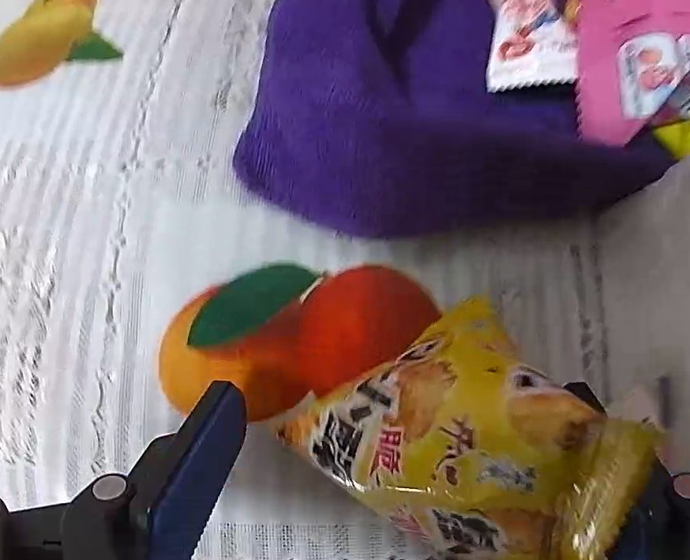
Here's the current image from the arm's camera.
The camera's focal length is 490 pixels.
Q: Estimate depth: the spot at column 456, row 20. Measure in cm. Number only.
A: 17.5
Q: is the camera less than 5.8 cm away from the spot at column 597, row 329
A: No
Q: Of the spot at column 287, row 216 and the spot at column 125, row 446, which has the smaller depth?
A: spot at column 125, row 446
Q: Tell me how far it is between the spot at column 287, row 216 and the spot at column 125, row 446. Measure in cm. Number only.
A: 8.4
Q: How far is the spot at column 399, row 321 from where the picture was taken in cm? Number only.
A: 14.0
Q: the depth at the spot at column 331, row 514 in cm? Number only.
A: 12.2
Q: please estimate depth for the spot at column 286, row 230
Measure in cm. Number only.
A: 14.5
